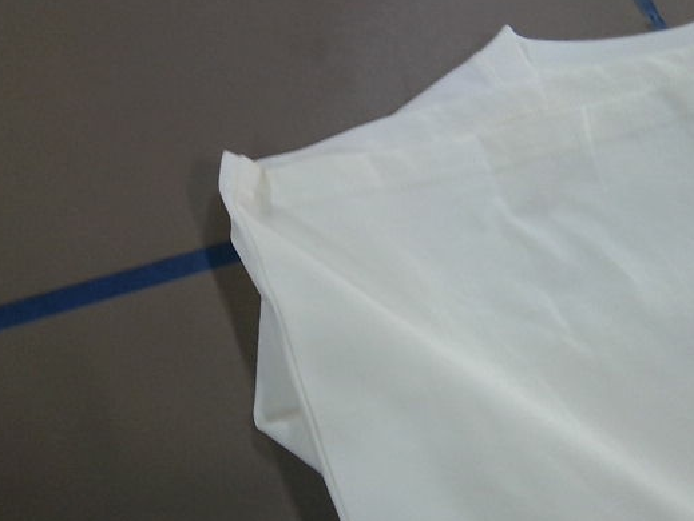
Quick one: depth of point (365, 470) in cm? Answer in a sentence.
Along the camera's viewing axis, point (365, 470) is 23.5 cm out.
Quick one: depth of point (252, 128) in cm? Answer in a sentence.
Along the camera's viewing axis, point (252, 128) is 27.5 cm out.
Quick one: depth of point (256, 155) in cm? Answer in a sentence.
Along the camera's viewing axis, point (256, 155) is 27.0 cm out.
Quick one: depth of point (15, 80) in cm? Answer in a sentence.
Along the camera's viewing axis, point (15, 80) is 27.0 cm out.
